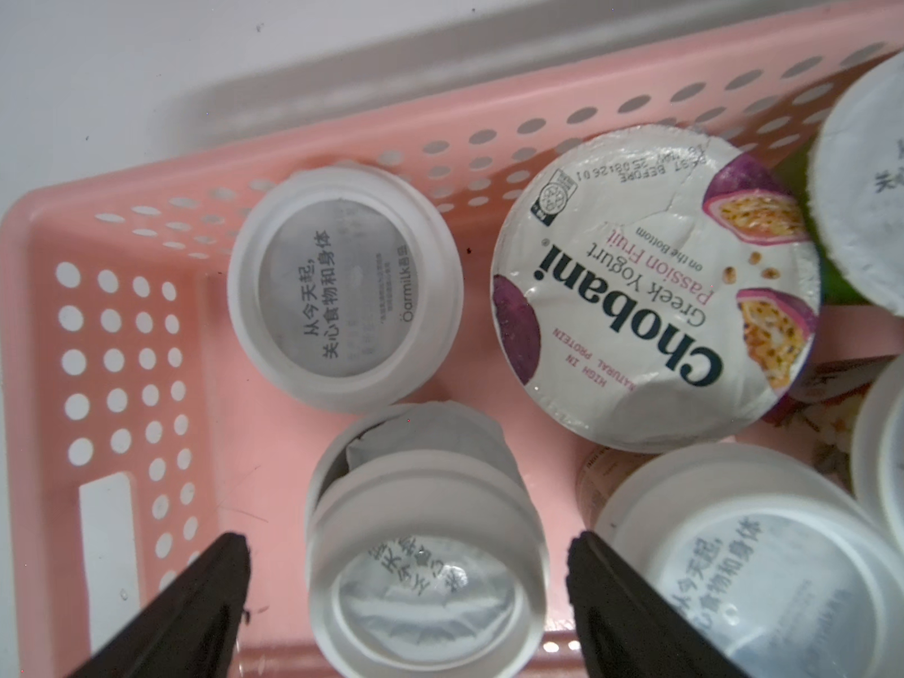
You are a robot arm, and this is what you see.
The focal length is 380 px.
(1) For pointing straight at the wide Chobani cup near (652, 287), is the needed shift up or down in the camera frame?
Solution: up
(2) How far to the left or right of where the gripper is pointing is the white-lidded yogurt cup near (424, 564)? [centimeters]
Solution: 0.4cm to the right
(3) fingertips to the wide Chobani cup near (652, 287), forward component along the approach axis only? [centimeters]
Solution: 4.9cm
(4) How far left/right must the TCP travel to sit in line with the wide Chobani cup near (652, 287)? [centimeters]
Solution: 7.6cm to the right
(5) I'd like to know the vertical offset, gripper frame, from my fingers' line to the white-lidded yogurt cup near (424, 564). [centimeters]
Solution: 0.9cm down
